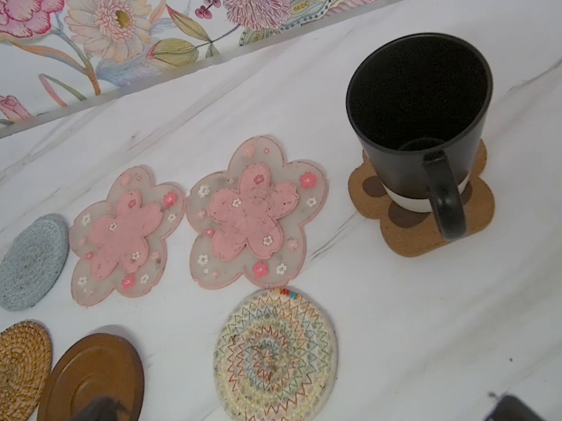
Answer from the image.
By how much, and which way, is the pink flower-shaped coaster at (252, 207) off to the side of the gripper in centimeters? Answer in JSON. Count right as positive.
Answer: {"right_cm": -4.3}
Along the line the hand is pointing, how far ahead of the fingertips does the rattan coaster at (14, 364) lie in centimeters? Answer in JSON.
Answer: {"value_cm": 22.2}
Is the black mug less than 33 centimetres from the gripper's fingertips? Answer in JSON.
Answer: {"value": true}
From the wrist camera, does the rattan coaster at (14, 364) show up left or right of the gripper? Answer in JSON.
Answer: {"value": "left"}
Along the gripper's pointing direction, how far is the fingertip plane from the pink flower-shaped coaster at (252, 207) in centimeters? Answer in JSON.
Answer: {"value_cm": 27.3}
